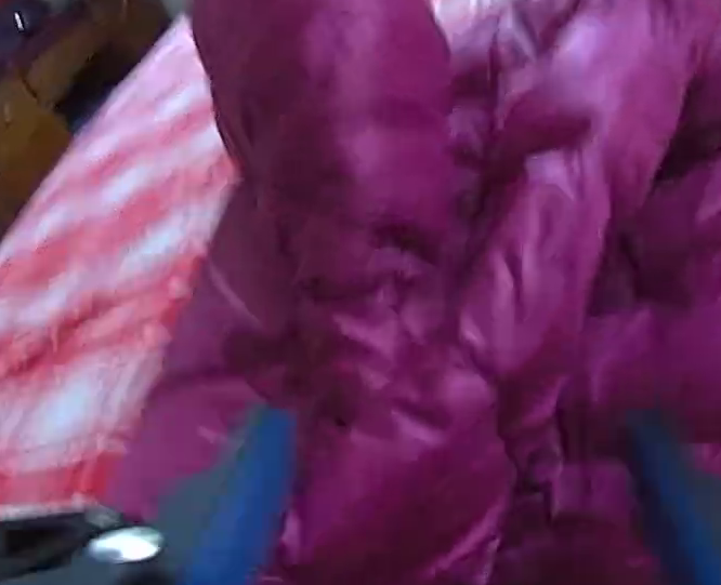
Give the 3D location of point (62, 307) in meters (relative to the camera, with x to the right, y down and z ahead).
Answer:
(-0.289, 0.018, 0.596)

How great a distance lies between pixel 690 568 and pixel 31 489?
0.459 metres

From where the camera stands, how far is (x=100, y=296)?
1.814 ft

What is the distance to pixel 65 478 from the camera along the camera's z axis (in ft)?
1.311

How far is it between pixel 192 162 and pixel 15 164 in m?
1.828

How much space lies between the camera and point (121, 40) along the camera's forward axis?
248.6 cm

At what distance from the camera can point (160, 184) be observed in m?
0.641

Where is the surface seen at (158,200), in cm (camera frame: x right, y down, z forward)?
(-19.6, -8.5, 61.5)

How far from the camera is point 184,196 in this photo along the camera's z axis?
1.899 ft

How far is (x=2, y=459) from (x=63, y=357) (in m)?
0.102

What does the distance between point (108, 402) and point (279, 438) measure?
1.185 ft

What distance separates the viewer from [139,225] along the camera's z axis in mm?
607

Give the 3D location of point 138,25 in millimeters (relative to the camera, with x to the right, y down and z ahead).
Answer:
(-939, -1066, 2457)

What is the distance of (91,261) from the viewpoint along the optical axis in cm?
62.6

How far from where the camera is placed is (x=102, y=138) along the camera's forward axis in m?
0.962

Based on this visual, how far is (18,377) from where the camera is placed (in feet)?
1.830

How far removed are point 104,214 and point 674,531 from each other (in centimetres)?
71.0

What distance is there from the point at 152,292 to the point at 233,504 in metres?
0.430
